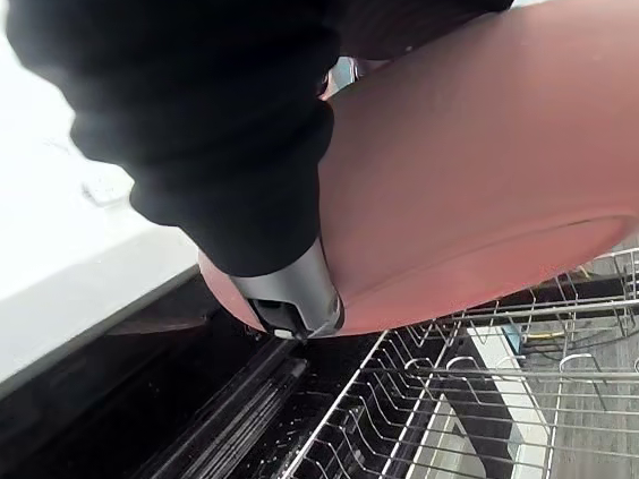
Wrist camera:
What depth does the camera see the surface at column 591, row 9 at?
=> The estimated depth of the surface at column 591, row 9 from the camera is 2.2 inches.
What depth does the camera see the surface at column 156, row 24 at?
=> The estimated depth of the surface at column 156, row 24 from the camera is 1.4 inches.
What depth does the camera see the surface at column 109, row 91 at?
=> The estimated depth of the surface at column 109, row 91 from the camera is 1.6 inches.
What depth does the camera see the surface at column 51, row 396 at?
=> The estimated depth of the surface at column 51, row 396 from the camera is 7.5 inches.
